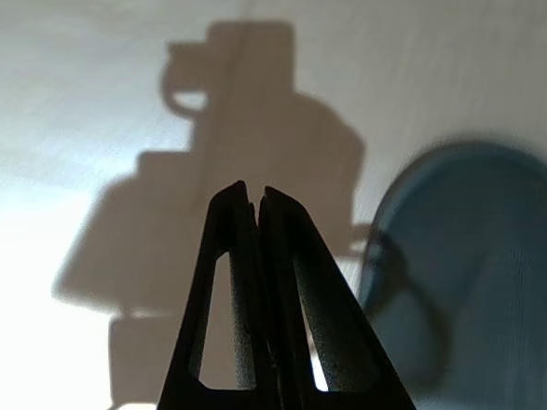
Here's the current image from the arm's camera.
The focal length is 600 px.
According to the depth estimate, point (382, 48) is 35 centimetres from the camera.
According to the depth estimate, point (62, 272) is 34 centimetres from the camera.
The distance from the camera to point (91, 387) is 35 centimetres.
